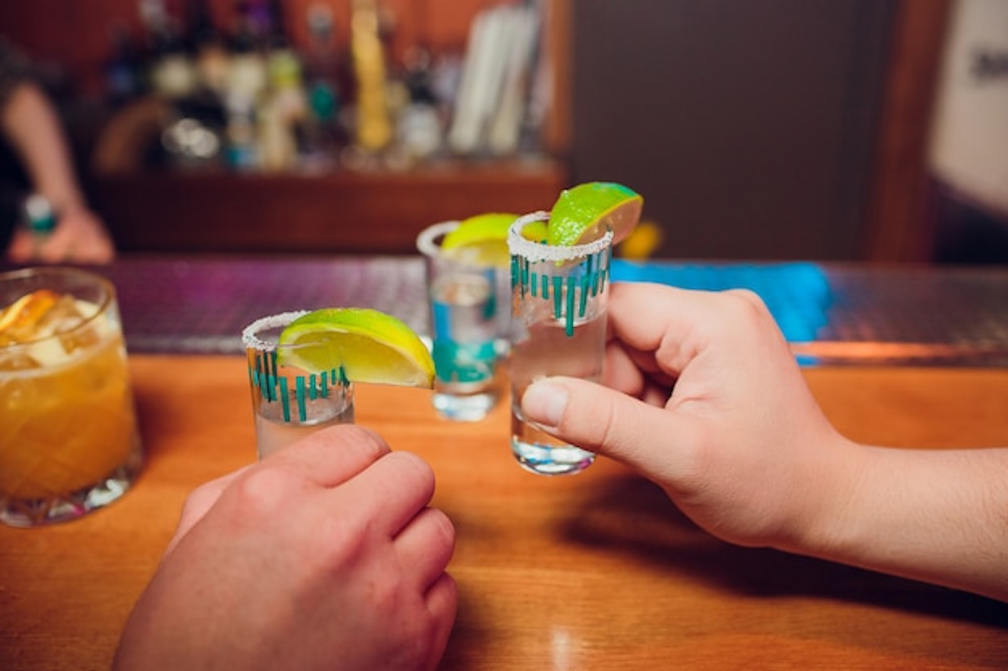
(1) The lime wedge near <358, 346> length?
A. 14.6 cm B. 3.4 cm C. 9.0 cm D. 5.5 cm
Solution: D.
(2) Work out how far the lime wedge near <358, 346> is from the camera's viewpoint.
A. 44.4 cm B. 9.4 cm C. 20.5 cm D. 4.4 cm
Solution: A.
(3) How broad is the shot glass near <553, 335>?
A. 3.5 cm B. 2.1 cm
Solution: A.
